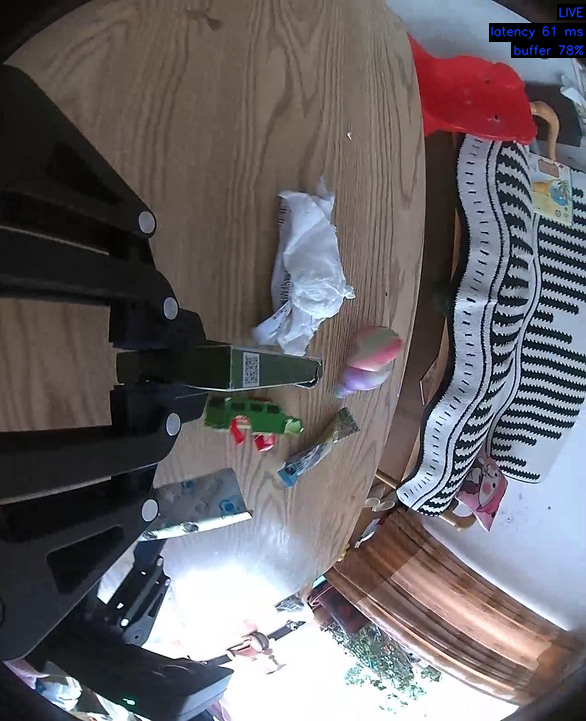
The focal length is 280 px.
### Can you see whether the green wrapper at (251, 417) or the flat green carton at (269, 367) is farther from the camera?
green wrapper

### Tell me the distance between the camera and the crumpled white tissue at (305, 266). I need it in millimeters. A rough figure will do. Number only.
173

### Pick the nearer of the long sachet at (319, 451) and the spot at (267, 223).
spot at (267, 223)

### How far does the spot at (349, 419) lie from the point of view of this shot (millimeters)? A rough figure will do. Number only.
287

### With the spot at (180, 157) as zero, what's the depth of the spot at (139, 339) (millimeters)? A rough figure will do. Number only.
-60

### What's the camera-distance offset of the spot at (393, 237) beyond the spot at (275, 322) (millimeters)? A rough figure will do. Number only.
67

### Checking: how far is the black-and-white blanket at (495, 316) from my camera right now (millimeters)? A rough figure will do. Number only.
635

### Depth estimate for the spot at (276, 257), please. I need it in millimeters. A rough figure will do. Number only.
193

